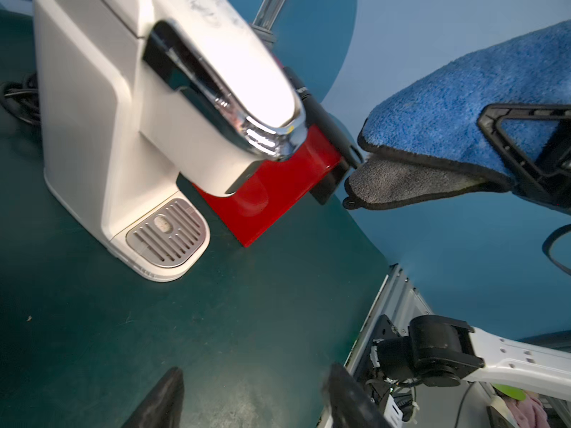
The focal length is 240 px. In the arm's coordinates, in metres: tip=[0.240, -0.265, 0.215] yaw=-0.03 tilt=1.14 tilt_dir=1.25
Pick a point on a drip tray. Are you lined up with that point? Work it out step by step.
Drip tray: pixel (168, 237)
Going straight down, the gripper lands at: (149, 375)
Offset right in the image ≈ -0.014 m (measured in the arm's xy plane; from this camera angle, the point appears right of the landing spot)
Offset up in the image ≈ 0.136 m
Image right, in the arm's axes = (cos(yaw), sin(yaw)) = (cos(-0.03), sin(-0.03)) = (1.000, -0.030)
Image up, in the arm's axes = (-sin(yaw), cos(yaw)) = (0.030, 1.000)
Move = offset right * image right + offset up * image up = -0.014 * (1.000, -0.030) + 0.136 * (0.030, 1.000) = (-0.010, 0.136) m
New position = tip + move = (0.240, -0.265) + (-0.010, 0.136) = (0.230, -0.129) m
Length of the move = sqrt((-0.010)^2 + 0.136^2) = 0.136 m
Lined up (within 0.02 m)? 0.136 >= 0.02, so no
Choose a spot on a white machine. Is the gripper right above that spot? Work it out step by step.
White machine: pixel (168, 94)
Going straight down, the gripper lands at: (149, 375)
Offset right in the image ≈ -0.059 m (measured in the arm's xy plane; from this camera angle, the point appears right of the landing spot)
Offset up in the image ≈ 0.139 m
Image right, in the arm's axes = (cos(yaw), sin(yaw)) = (cos(-0.03), sin(-0.03)) = (1.000, -0.030)
Image up, in the arm's axes = (-sin(yaw), cos(yaw)) = (0.030, 1.000)
Move = offset right * image right + offset up * image up = -0.059 * (1.000, -0.030) + 0.139 * (0.030, 1.000) = (-0.055, 0.141) m
New position = tip + move = (0.240, -0.265) + (-0.055, 0.141) = (0.185, -0.124) m
Length of the move = sqrt((-0.055)^2 + 0.141^2) = 0.151 m
Lined up (within 0.02 m)? 0.151 >= 0.02, so no
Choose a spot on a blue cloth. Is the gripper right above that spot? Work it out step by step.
Blue cloth: pixel (535, 69)
Going straight down, the gripper lands at: (149, 375)
Offset right in the image ≈ 0.158 m
Offset up in the image ≈ 0.169 m
Image right, in the arm's axes = (cos(yaw), sin(yaw)) = (cos(-0.03), sin(-0.03)) = (1.000, -0.030)
Image up, in the arm's axes = (-sin(yaw), cos(yaw)) = (0.030, 1.000)
Move = offset right * image right + offset up * image up = 0.158 * (1.000, -0.030) + 0.169 * (0.030, 1.000) = (0.163, 0.164) m
New position = tip + move = (0.240, -0.265) + (0.163, 0.164) = (0.403, -0.101) m
Length of the move = sqrt(0.163^2 + 0.164^2) = 0.231 m
Lined up (within 0.02 m)? 0.231 >= 0.02, so no
